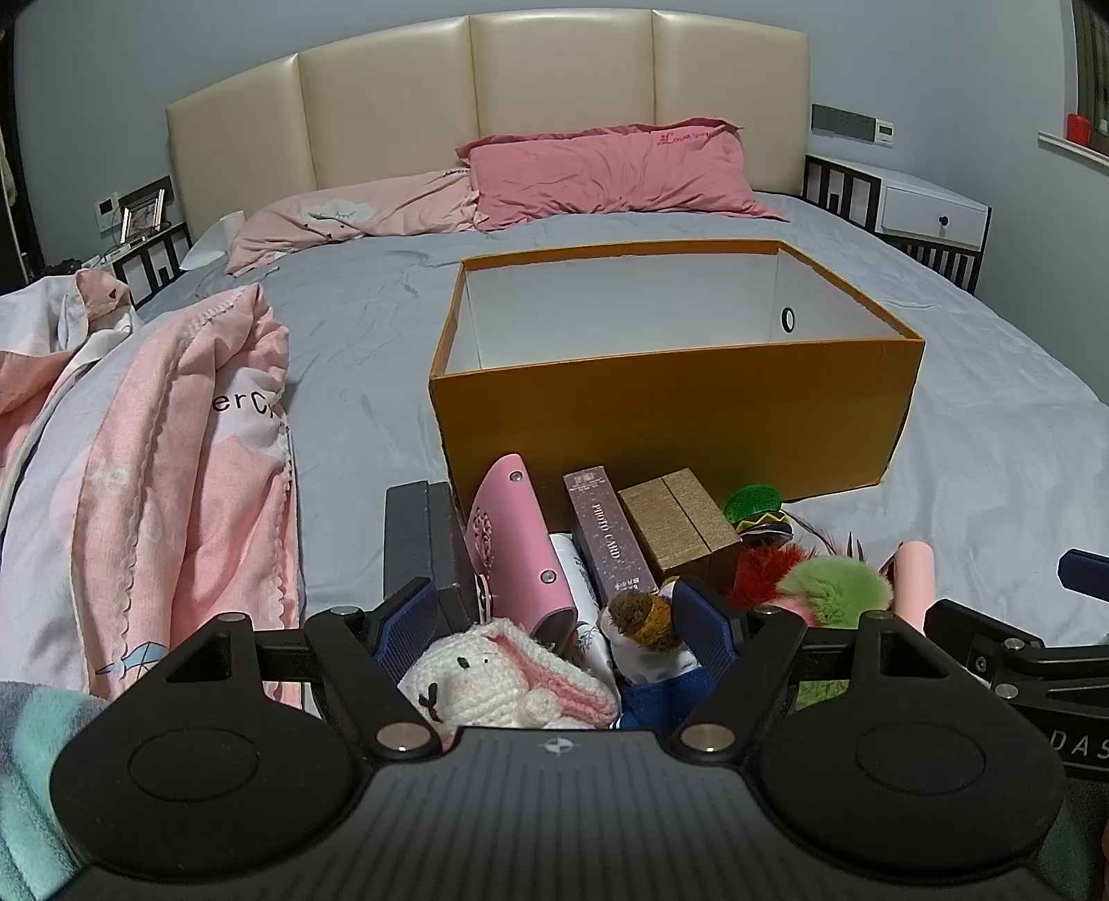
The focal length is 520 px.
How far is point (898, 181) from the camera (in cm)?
99.7
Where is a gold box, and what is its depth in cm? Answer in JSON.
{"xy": [680, 517], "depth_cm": 25.4}
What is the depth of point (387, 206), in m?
1.048
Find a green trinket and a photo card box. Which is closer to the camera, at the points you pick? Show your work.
Green trinket: pixel (752, 504), depth ≈ 29.8 cm
Photo card box: pixel (610, 533), depth ≈ 25.2 cm
Depths: 25.2 < 29.8
Closer to the camera: photo card box
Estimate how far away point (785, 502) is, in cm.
32.9
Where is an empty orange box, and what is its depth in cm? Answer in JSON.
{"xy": [680, 409], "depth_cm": 27.2}
